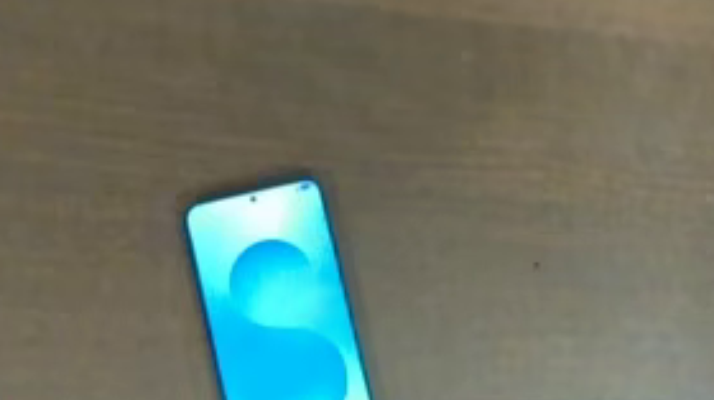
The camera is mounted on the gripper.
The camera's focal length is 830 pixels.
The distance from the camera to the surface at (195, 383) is forty-four centimetres.
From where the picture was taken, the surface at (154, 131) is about forty-five centimetres away.
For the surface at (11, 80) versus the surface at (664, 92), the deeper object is the surface at (664, 92).
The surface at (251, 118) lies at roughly forty-six centimetres from the camera.
